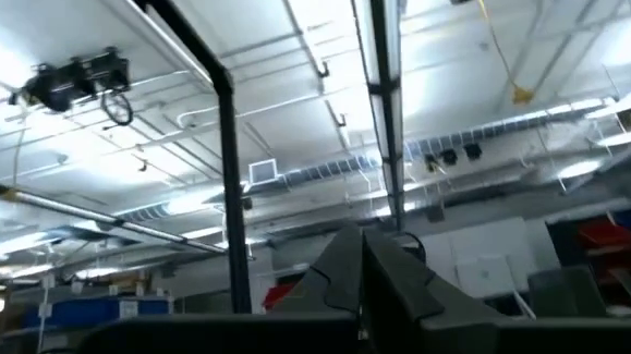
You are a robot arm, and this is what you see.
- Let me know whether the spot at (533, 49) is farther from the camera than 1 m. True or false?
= true
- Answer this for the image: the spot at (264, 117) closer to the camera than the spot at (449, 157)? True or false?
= true
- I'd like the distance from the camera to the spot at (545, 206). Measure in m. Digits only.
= 4.41
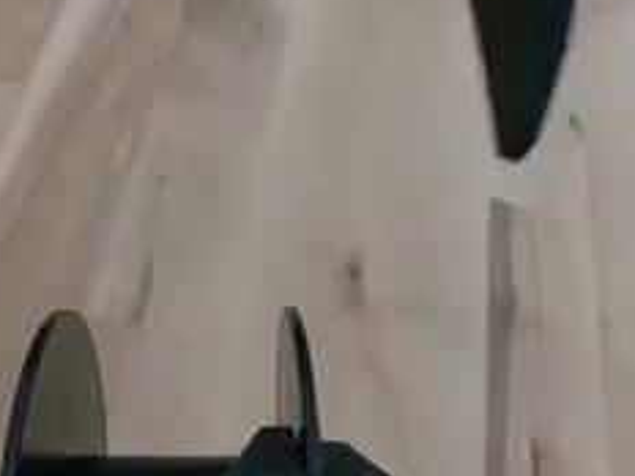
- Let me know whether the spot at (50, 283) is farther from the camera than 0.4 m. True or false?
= false
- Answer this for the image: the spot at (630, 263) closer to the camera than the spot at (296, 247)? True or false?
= false
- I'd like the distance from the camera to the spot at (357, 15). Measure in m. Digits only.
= 0.40
